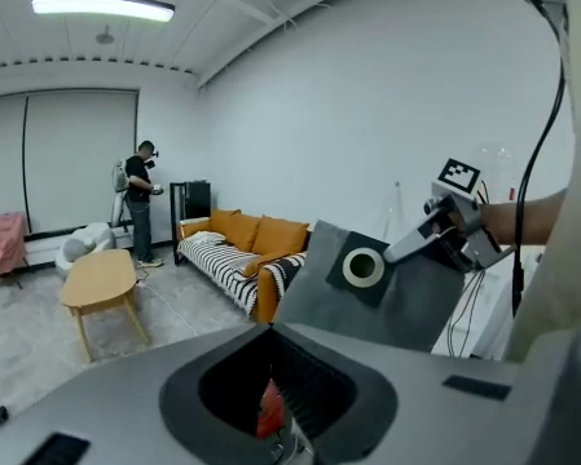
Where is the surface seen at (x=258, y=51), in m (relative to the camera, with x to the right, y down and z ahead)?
(-0.317, -2.137, 1.775)

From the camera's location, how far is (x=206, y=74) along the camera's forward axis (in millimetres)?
2345

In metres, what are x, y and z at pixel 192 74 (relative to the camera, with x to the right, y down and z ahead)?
(-1.569, -2.678, 2.473)

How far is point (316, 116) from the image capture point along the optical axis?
1.510 m

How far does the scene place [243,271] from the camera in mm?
1362

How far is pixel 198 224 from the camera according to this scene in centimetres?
219.6

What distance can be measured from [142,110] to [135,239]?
1966mm

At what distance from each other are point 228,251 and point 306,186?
3.130 feet

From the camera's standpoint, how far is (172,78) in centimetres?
228.9

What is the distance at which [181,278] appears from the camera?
1.960 m

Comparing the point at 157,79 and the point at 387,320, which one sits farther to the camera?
the point at 157,79

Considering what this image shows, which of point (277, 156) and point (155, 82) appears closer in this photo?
point (277, 156)

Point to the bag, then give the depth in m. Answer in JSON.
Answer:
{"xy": [340, 270], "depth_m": 0.306}

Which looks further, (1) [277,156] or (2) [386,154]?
(1) [277,156]

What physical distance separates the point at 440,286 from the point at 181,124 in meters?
3.554

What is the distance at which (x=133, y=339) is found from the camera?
103.7 centimetres

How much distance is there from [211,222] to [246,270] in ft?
4.191

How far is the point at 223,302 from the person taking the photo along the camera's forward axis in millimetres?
1639

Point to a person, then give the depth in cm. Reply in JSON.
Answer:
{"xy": [142, 199], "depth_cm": 204.1}
